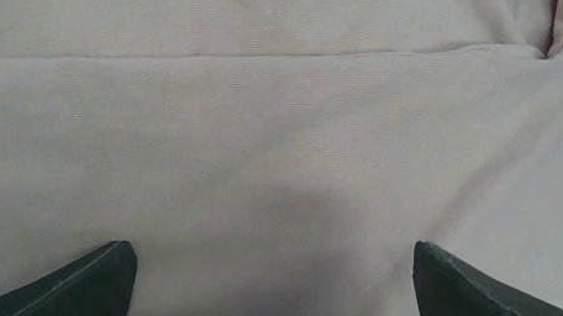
**In gripper-forward terms, how far away is the cloth at column 267, row 78 from the tips, in millimetres?**
59 mm

**Is the robot's tool lined up with the cloth at column 267, row 78, allowing 39 mm of error?**
yes

